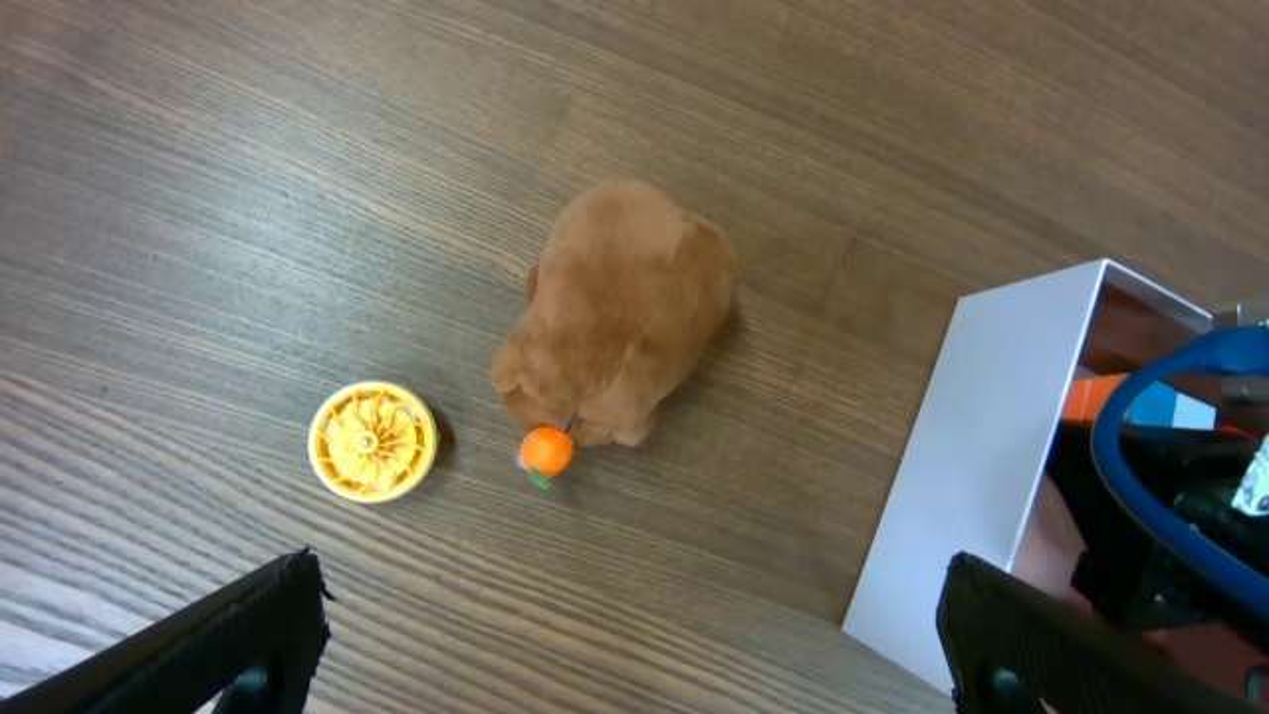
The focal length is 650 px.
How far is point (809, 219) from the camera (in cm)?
34.3
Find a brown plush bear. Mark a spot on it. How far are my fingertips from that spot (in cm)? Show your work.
Where the fingertips would meet: pixel (630, 586), depth ≈ 9.5 cm
Brown plush bear: pixel (631, 276), depth ≈ 23.1 cm
Ahead = object depth - fingertip depth = 23.1 - 9.5 = 13.6 cm
Right of the fingertips ≈ -0.1 cm
Down from the fingertips ≈ -6.3 cm
Distance = sqrt(ahead^2 + right^2 + down^2) = sqrt(13.6^2 + (-0.1)^2 + (-6.3)^2) = 15.0 cm
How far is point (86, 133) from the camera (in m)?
0.282
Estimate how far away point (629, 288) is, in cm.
23.1
